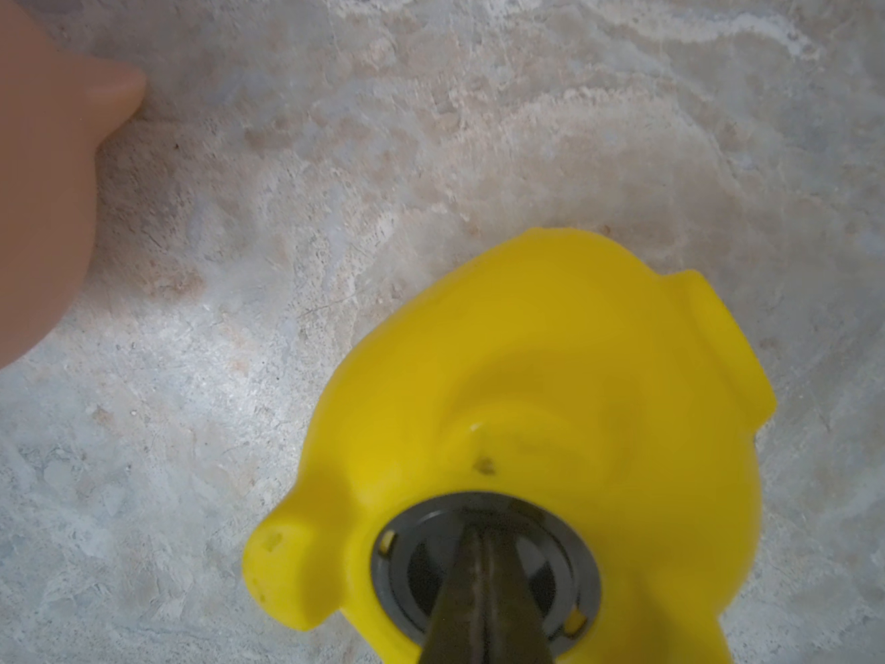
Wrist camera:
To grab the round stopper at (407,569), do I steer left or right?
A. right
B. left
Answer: B
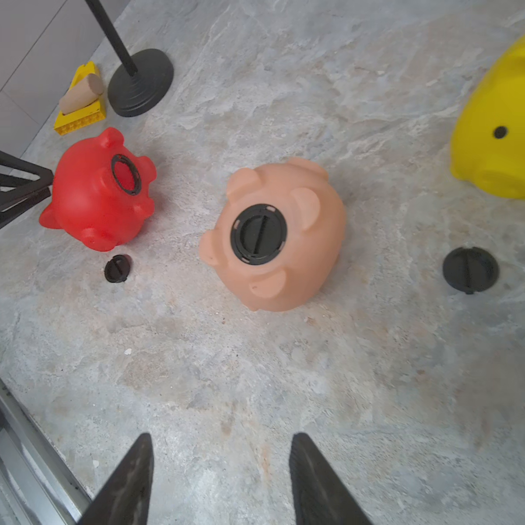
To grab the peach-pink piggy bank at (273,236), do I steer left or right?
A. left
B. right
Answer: B
